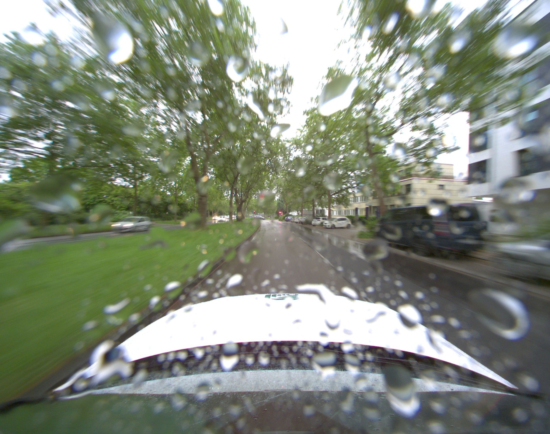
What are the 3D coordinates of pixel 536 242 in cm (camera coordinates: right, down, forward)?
(576, 59, 461)

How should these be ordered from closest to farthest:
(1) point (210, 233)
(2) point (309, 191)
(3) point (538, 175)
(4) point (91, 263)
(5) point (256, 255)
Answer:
1. (4) point (91, 263)
2. (5) point (256, 255)
3. (1) point (210, 233)
4. (3) point (538, 175)
5. (2) point (309, 191)

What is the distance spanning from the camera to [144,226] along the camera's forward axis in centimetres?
2144

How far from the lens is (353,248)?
9941mm

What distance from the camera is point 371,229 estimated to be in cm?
1411

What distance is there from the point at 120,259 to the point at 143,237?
3475mm

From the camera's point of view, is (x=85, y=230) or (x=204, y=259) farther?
(x=85, y=230)

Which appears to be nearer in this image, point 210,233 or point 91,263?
point 91,263

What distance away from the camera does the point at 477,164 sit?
19.9 m

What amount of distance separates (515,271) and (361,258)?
3761mm

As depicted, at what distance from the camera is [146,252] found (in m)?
6.08

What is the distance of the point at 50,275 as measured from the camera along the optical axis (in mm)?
3856

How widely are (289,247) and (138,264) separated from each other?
6.61m

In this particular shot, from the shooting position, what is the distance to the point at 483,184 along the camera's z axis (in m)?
19.2

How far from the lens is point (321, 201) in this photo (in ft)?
144

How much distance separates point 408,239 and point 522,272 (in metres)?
4.05

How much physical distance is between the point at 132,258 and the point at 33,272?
1.66m

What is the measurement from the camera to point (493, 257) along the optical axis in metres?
5.42

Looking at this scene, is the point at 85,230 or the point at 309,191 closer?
the point at 85,230

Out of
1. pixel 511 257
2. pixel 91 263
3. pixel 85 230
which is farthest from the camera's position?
pixel 85 230

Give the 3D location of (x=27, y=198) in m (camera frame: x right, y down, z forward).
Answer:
(-28.77, -1.96, 23.52)

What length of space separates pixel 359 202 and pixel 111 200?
49.0 m

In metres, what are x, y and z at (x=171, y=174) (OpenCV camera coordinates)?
(-15.81, -5.99, 30.46)
